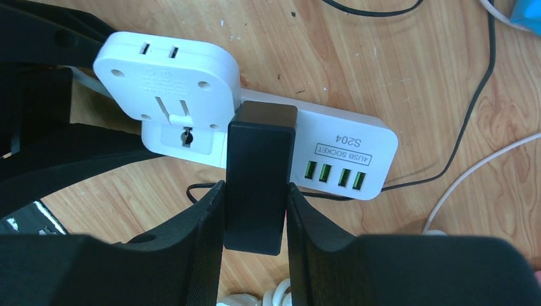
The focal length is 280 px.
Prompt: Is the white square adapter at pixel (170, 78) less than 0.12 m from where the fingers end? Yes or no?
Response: yes

